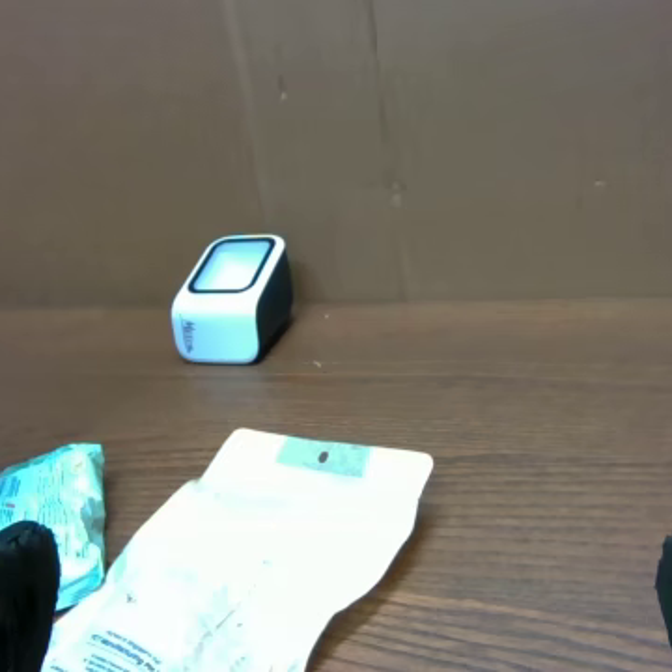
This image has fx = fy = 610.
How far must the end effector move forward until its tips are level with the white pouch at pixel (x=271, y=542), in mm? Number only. 178
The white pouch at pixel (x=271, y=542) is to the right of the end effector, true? No.
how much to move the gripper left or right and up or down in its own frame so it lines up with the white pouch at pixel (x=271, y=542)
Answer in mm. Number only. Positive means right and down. (-55, 167)
